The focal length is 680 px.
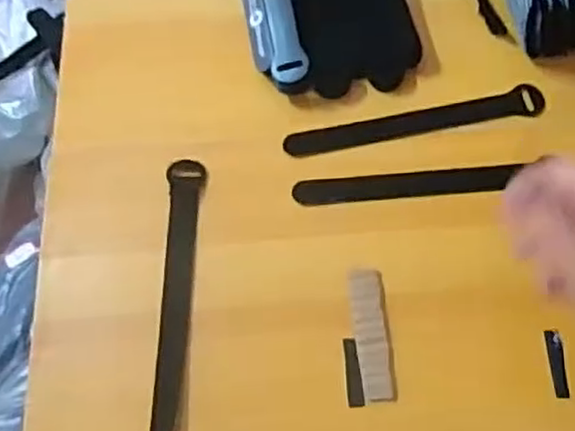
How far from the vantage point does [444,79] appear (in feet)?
1.72

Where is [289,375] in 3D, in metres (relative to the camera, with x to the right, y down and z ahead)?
(0.001, 0.106, 0.451)

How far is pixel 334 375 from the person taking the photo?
0.45m

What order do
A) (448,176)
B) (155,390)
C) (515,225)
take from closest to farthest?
(515,225)
(155,390)
(448,176)

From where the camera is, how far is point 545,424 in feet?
1.39

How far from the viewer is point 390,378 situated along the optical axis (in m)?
0.43

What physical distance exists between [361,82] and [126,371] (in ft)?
0.88

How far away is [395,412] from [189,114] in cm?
26.2

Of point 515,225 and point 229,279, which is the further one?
point 229,279

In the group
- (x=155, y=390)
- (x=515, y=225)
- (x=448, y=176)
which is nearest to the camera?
(x=515, y=225)

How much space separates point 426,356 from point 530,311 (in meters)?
0.08

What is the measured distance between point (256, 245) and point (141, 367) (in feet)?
0.36

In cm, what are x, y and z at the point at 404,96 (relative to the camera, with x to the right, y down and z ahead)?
(9.0, -9.2, 52.2)

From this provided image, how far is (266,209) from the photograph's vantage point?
48.6 centimetres

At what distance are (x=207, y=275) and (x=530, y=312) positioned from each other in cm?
22.0

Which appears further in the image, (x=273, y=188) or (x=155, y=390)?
(x=273, y=188)

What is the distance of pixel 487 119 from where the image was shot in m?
0.52

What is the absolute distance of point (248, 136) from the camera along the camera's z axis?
51.1 cm

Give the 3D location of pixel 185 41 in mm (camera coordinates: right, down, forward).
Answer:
(-79, -135, 540)

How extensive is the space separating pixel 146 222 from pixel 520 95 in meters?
0.29

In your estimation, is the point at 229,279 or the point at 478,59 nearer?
the point at 229,279

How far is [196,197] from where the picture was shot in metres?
0.49

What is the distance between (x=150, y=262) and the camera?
0.47 meters
